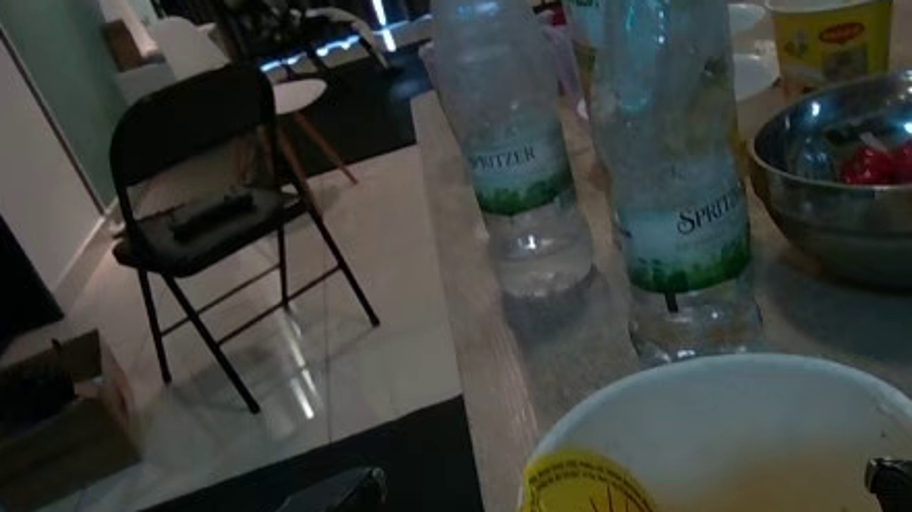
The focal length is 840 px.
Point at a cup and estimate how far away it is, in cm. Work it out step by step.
Position in the image: (830, 21)
Edges: (779, 45), (890, 19)
Span in pixels = √((890 − 779)² + (45 − 19)²) = 114 px
True span ≈ 7.1 cm
Depth = focal length × true span ÷ span in pixels = 840 × 7.1 ÷ 114 = 52.3 cm
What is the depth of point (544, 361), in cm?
44.9
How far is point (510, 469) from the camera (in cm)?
38.3
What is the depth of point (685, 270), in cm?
35.6
